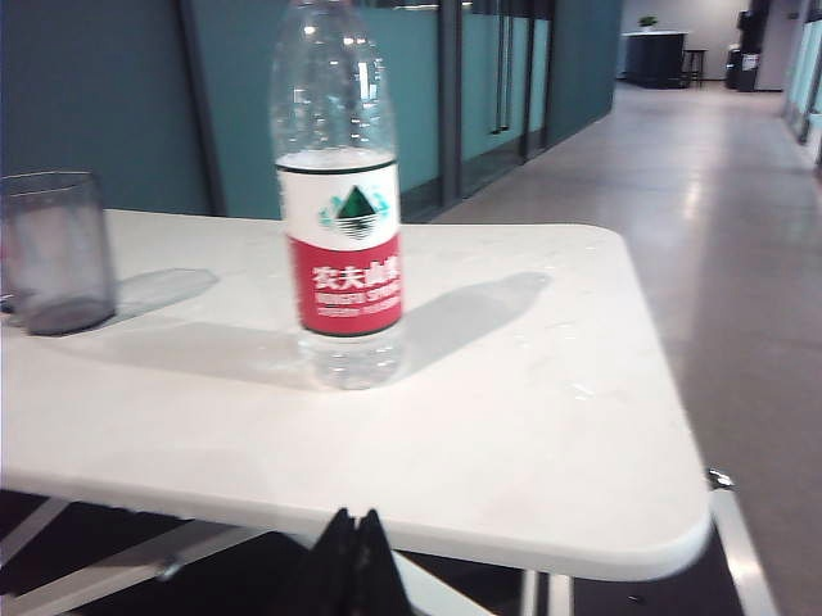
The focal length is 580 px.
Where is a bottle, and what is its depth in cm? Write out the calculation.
Location: (332, 118)
Edges: (282, 197), (397, 189)
Span in pixels = sqrt((397 - 282)^2 + (197 - 189)^2) = 115 px
True span: about 6.0 cm
Distance from the camera = focal length * true span / span in pixels = 580 * 6.0 / 115 = 30.3 cm
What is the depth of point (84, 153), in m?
1.577
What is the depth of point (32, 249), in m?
0.381
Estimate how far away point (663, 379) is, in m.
0.340
